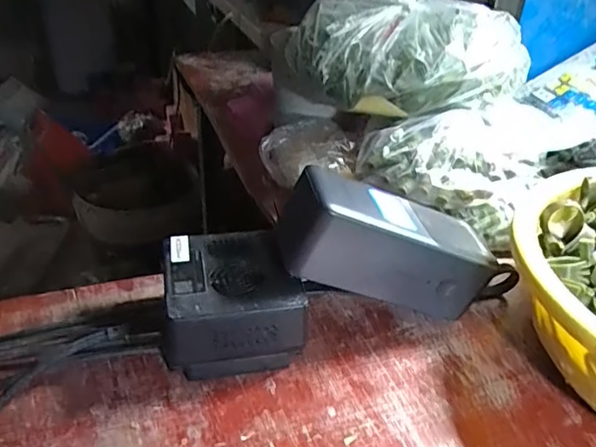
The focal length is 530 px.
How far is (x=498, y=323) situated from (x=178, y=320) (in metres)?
0.21

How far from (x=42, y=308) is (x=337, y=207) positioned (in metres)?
0.20

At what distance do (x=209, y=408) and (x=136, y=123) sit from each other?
6.109ft

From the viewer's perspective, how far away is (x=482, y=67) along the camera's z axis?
1.341 feet

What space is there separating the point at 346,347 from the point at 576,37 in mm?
515

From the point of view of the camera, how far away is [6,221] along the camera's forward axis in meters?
1.49

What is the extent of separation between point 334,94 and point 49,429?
0.32 metres

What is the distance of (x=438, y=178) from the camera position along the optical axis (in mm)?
398

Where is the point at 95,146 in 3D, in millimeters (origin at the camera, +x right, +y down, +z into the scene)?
(-791, -302, 2077)

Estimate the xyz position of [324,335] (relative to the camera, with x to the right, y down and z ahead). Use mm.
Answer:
(17, 71, 338)

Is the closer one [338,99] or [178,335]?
[178,335]

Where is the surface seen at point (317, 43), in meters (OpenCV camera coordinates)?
(0.017, -0.157, 0.462)

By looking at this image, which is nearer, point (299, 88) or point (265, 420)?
point (265, 420)

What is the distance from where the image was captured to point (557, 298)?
0.26 m

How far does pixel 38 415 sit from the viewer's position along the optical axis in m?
0.28

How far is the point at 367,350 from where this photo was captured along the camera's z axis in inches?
12.86

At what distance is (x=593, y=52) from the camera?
1.975ft

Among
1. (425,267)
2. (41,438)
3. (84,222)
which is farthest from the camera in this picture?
(84,222)

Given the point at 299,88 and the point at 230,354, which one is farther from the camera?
the point at 299,88

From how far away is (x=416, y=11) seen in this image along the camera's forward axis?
44.7cm

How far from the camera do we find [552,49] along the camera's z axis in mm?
621

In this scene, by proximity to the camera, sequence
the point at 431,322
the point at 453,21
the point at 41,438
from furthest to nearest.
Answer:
the point at 453,21 > the point at 431,322 > the point at 41,438

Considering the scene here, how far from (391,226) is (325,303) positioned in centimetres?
8.5
